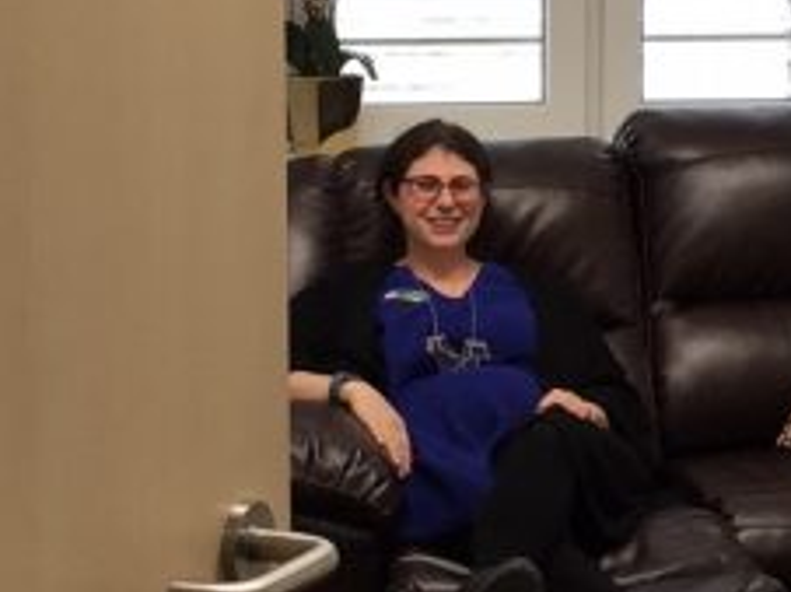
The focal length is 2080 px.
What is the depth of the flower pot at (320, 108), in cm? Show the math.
Endpoints: (305, 74), (305, 154)
Physical size ~ 15.4 cm
Apparent size = 154 - 74 = 80 px
Depth = focal length * physical size / apparent size = 2080 * 15.4 / 80 = 400.4 cm
